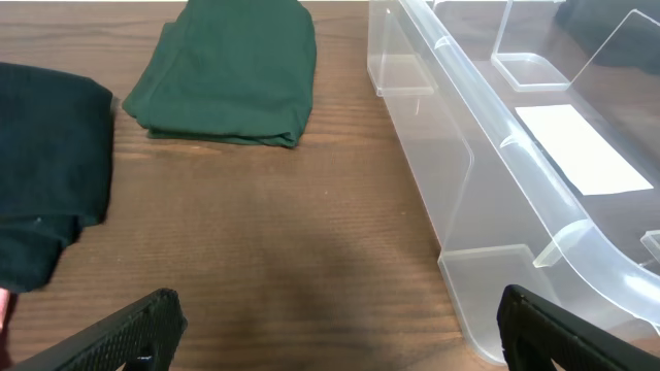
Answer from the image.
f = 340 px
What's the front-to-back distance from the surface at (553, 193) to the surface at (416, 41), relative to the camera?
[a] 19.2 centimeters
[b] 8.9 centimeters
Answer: [b] 8.9 centimeters
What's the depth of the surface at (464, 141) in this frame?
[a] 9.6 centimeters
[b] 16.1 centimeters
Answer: [b] 16.1 centimeters
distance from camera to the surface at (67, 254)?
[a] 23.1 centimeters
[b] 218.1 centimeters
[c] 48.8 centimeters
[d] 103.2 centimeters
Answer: [a] 23.1 centimeters
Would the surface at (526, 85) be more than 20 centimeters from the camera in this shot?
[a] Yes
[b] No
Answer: [a] Yes
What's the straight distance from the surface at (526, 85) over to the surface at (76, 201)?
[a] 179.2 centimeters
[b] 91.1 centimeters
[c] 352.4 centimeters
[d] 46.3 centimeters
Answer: [d] 46.3 centimeters
